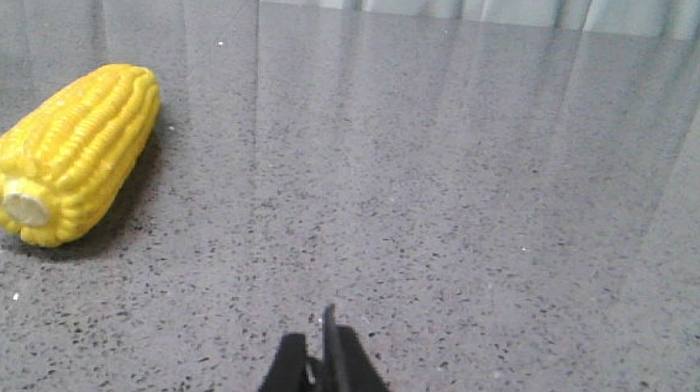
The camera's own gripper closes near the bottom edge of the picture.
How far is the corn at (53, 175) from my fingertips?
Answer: Approx. 6.4 in
